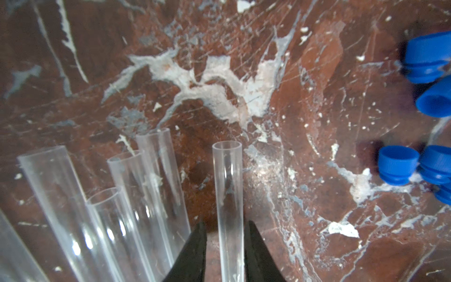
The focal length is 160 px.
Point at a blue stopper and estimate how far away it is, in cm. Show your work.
Pixel: (398, 158)
Edge pixels: (391, 184), (401, 146)
Apparent size = √((401 - 391)² + (184 - 146)²) = 39 px
Actual size ≈ 2.2 cm
Depth = focal length · actual size / apparent size = 160 · 2.2 / 39 = 9.0 cm
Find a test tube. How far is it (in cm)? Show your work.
Pixel: (154, 142)
Edge pixels: (154, 197), (181, 189)
Apparent size = √((181 - 154)² + (197 - 189)²) = 28 px
Actual size ≈ 1.6 cm
Depth = focal length · actual size / apparent size = 160 · 1.6 / 28 = 9.1 cm
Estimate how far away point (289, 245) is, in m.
0.110
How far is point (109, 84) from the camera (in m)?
0.076
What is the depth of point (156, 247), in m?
0.099
